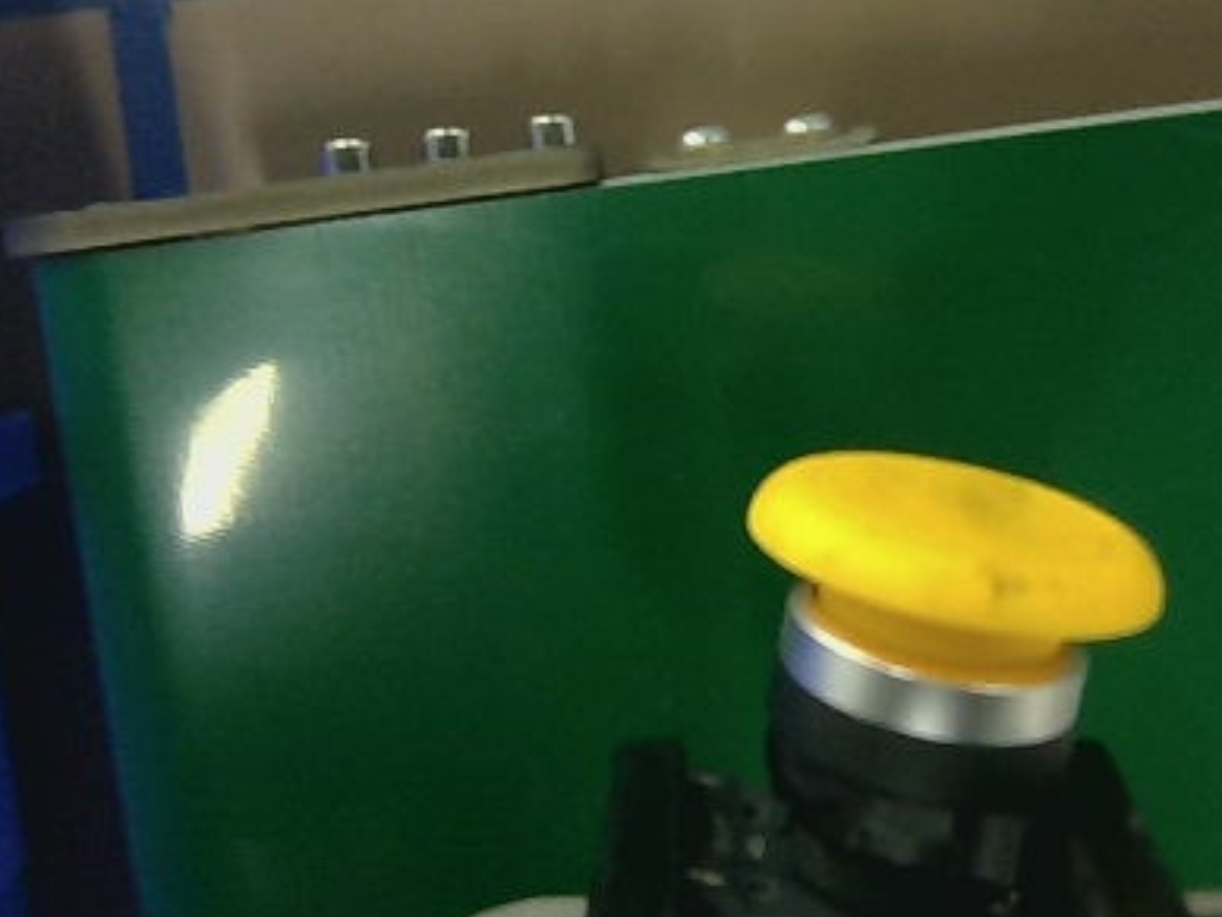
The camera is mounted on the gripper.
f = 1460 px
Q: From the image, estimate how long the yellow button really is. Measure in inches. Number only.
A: 1.6
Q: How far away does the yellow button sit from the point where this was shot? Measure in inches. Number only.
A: 5.3
